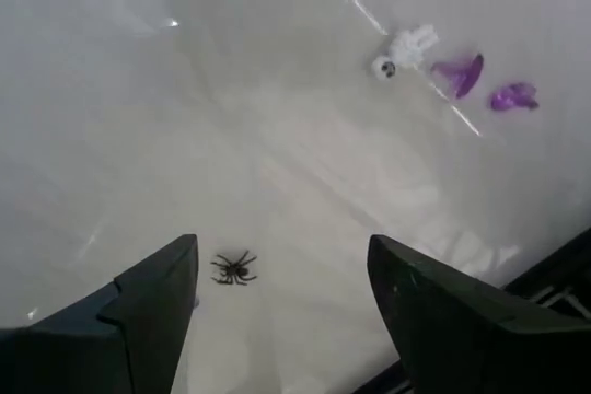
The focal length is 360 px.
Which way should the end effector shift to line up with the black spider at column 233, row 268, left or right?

Left.

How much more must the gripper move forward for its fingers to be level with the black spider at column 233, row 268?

12.1 cm.

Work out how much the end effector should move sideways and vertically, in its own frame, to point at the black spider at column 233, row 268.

Left: 2.8 cm, down: 8.1 cm.

